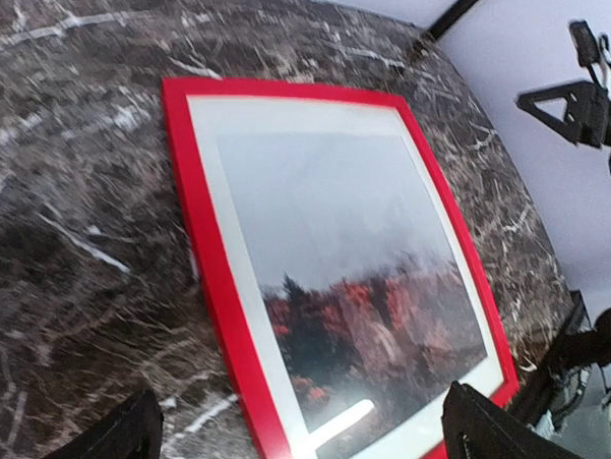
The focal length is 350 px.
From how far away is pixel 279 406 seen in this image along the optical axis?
23.9 cm

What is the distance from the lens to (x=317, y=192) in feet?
1.094

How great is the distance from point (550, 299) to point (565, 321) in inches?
3.08

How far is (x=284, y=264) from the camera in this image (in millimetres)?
287

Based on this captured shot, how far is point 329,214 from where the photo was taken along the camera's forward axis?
0.330m

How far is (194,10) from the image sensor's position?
371mm

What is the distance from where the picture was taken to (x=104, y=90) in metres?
0.275

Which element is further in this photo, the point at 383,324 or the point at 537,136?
the point at 537,136

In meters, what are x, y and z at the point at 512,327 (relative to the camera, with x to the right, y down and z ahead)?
(0.305, 0.143, 0.436)

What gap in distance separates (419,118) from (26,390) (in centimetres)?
57.4

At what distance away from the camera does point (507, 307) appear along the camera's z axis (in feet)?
1.458

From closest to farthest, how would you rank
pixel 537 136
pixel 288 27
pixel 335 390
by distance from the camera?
pixel 335 390 → pixel 288 27 → pixel 537 136

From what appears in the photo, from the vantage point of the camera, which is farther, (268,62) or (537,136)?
(537,136)

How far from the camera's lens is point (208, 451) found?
0.694 feet

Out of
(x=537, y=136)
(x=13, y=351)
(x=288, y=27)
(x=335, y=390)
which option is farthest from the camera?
(x=537, y=136)

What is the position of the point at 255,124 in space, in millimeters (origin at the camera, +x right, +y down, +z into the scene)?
(-48, -103, 329)

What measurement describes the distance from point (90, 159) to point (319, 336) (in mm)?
241

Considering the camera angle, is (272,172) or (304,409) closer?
(304,409)

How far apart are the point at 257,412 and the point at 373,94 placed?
1.341 feet

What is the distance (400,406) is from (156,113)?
35.5 cm

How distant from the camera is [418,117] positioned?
0.506m

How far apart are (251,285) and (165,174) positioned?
0.119 metres

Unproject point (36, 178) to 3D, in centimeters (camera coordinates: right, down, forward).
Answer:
(-21.5, -4.0, 21.9)
